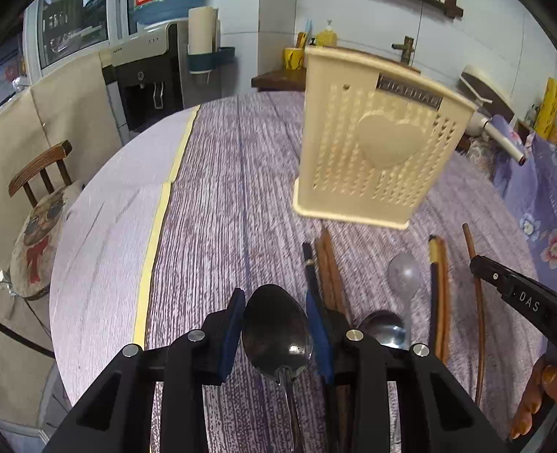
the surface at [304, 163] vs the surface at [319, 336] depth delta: 10.0 cm.
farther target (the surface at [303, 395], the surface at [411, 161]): The surface at [411, 161].
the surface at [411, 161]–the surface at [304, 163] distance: 9.2 cm.
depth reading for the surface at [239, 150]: 30.1 cm.
